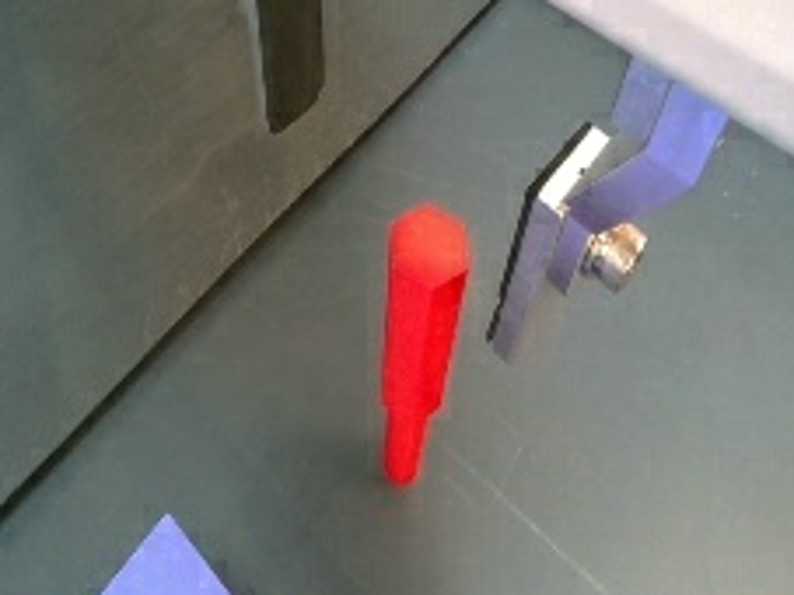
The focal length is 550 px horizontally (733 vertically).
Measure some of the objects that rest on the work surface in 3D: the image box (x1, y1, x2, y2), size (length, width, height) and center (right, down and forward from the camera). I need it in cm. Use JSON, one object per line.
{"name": "red plastic peg", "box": [381, 203, 469, 486], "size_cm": [2.0, 2.0, 10.2], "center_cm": [0.5, 2.3, 18.3]}

